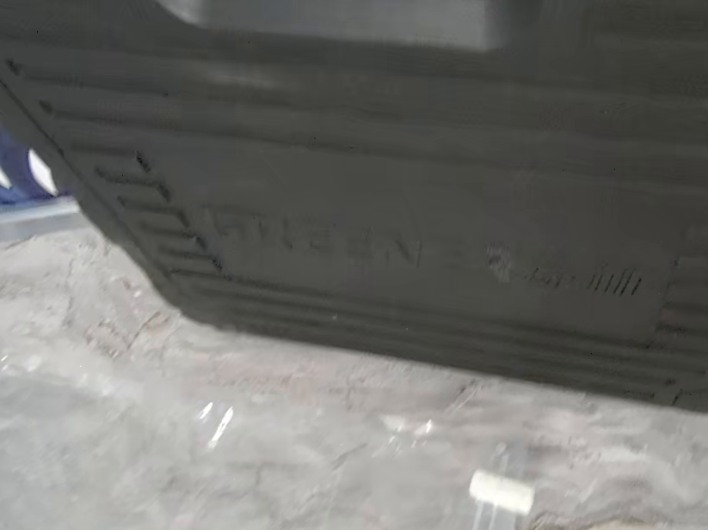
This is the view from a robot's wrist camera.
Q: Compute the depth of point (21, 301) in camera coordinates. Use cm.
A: Roughly 48.9cm from the viewpoint.
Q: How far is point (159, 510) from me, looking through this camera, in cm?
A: 36.6cm or so.
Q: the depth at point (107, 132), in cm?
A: The camera is 26.8cm from point (107, 132).
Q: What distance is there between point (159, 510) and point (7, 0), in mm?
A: I get 249mm.
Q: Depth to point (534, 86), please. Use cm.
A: It's about 16.6cm away.
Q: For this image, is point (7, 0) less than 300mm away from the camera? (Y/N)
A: Y
